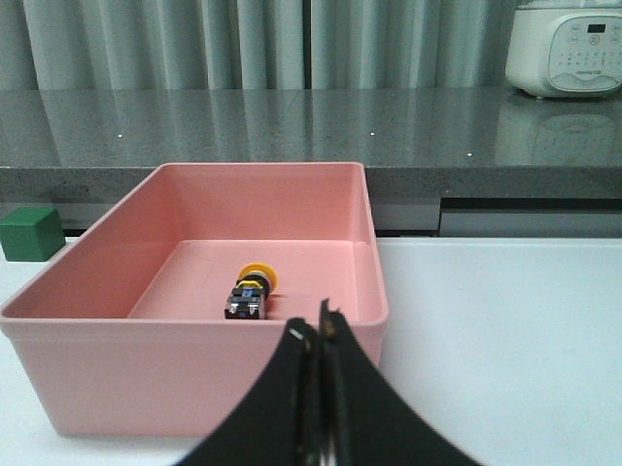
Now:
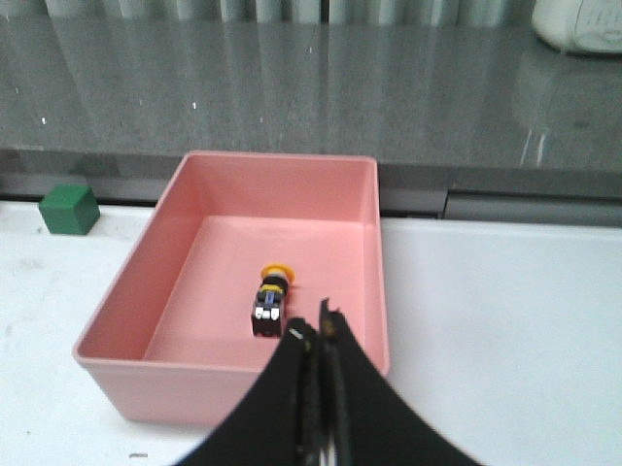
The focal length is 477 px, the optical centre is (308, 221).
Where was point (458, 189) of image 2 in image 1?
[451, 197]
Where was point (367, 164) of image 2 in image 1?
[354, 167]
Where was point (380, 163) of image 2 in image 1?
[367, 168]
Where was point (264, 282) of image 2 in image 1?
[243, 280]
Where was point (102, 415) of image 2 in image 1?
[33, 428]
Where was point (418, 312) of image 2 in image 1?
[421, 313]
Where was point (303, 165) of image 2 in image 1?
[286, 172]
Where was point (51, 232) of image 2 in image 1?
[8, 259]
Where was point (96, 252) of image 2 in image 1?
hidden
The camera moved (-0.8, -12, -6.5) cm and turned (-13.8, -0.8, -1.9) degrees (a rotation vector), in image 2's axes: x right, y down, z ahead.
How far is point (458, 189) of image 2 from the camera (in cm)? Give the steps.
Same point in image 1: (451, 197)
Lens distortion: small
With the camera's turn undone = (451, 197) rotated by (13.8, 0.8, 1.9) degrees = (467, 83)
Shift in y = 83 − 189 = -106 px
Pixels from centre = 83 − 221 = -138 px
Depth = (focal length × move down − pixels from centre × move ahead) ÷ shift = (477 × (-12) − (-138) × (-6.5)) ÷ (-106) = (-5724 − 897) ÷ (-106) = -6621 ÷ (-106) = 62.5 cm
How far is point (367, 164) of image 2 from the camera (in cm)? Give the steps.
Same point in image 1: (354, 167)
Lens distortion: small
With the camera's turn undone = (354, 167) rotated by (13.8, 0.8, 1.9) degrees = (368, 47)
Shift in y = 47 − 164 = -117 px
Pixels from centre = 47 − 221 = -174 px
Depth = (focal length × move down − pixels from centre × move ahead) ÷ shift = (477 × (-12) − (-174) × (-6.5)) ÷ (-117) = (-5724 − 1131) ÷ (-117) = -6855 ÷ (-117) = 58.6 cm
